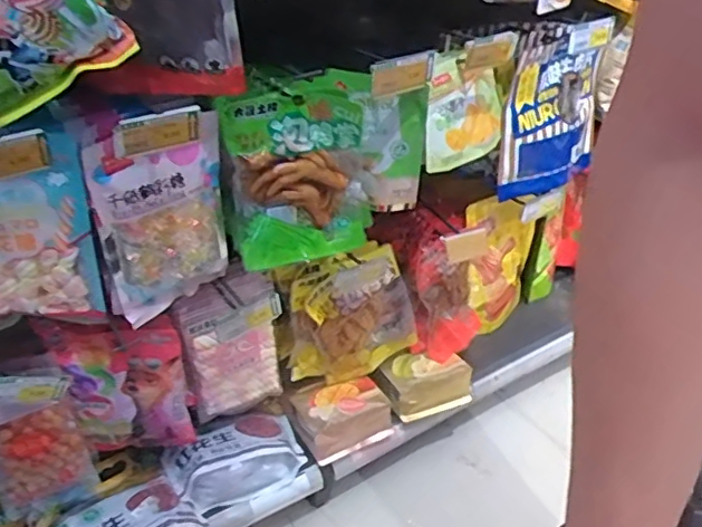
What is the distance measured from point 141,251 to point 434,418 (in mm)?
617

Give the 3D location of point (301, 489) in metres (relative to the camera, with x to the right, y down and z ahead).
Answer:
(-0.078, 0.360, 1.024)

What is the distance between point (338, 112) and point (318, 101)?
0.102 feet

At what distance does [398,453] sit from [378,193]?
1.767ft

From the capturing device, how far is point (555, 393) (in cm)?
130.8

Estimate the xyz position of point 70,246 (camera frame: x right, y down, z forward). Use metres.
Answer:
(-0.328, -0.020, 0.752)

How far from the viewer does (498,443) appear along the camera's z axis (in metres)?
1.236

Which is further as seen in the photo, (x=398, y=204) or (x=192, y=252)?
(x=398, y=204)

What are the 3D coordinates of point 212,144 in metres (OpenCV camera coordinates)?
(-0.166, -0.143, 0.771)

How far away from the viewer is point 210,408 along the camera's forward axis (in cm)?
99.6

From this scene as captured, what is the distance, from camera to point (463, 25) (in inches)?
42.57

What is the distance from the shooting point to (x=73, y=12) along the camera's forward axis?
620mm

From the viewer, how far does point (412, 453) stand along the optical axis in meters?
1.208

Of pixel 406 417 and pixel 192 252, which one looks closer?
pixel 192 252

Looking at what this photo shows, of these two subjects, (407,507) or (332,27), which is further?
(407,507)

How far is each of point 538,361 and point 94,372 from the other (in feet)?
2.695

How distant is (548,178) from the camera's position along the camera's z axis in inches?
42.79

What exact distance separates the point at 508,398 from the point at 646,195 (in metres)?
1.128

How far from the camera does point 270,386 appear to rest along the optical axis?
1.044 metres

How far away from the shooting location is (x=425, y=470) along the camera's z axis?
1.192 meters

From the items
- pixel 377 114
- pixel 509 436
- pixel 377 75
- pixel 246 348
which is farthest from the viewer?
pixel 509 436

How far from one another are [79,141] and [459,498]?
2.842 feet

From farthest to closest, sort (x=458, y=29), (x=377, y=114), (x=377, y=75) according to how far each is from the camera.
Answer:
(x=458, y=29)
(x=377, y=114)
(x=377, y=75)
